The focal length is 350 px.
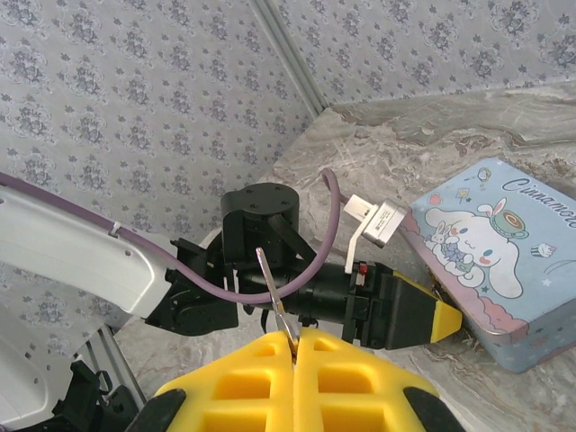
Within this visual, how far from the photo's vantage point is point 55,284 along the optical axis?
0.654 metres

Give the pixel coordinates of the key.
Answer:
(278, 305)

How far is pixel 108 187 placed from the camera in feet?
2.234

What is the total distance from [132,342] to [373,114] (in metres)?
0.645

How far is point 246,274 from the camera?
0.315 m

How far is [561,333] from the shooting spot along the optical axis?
264mm

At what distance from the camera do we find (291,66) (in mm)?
877

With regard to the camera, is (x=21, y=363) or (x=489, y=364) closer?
(x=489, y=364)

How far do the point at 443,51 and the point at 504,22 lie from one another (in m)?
0.107

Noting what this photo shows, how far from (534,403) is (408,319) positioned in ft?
0.384

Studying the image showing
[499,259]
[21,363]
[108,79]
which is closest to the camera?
[499,259]

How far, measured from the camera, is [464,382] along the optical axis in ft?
1.019

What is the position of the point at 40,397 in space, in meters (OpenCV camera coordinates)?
(-0.249, 0.181, 0.348)

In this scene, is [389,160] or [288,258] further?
[389,160]

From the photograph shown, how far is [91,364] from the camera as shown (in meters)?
0.637

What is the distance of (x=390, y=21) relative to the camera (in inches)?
25.46

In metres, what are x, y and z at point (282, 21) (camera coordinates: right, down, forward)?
(-0.016, -0.456, 0.815)

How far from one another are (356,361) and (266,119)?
847 millimetres
